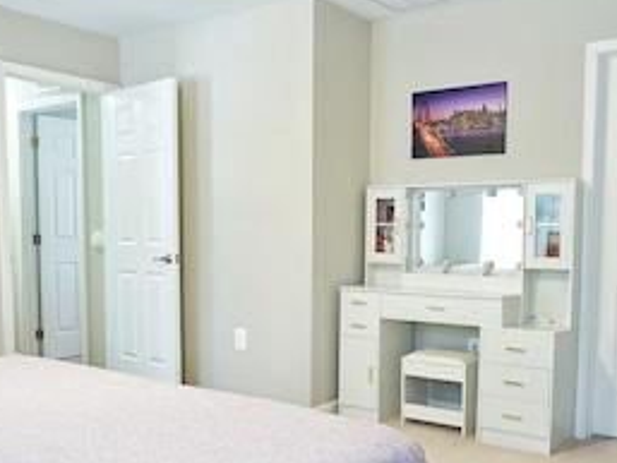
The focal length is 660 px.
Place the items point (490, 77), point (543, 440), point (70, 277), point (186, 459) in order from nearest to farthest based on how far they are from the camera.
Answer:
point (186, 459) → point (543, 440) → point (490, 77) → point (70, 277)

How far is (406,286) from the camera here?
4.02m

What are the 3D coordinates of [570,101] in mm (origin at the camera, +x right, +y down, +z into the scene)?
(1421, -689, 3573)

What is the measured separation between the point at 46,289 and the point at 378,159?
9.59 feet

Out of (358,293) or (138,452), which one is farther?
(358,293)

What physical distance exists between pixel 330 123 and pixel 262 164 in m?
0.47

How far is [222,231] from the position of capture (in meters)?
4.28

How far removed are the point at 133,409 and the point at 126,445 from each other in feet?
1.03

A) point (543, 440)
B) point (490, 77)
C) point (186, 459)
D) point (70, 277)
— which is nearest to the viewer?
point (186, 459)

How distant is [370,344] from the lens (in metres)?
3.84

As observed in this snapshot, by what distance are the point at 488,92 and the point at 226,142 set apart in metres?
1.62

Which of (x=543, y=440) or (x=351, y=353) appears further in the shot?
(x=351, y=353)

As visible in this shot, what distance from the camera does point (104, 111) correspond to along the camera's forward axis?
15.4 ft

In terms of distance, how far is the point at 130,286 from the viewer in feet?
15.0

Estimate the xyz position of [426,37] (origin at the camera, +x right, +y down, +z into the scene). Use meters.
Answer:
(0.73, -1.16, 4.10)

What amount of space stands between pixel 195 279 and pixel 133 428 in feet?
9.36

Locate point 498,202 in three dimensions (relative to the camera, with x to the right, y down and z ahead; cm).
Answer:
(109, -16, 377)

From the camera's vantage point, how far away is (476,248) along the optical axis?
383 cm

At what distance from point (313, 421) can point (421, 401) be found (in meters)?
2.41

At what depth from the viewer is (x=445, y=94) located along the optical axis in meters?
4.02

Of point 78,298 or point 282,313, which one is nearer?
point 282,313

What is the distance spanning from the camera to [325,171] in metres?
3.93

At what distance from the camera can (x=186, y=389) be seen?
2053 mm
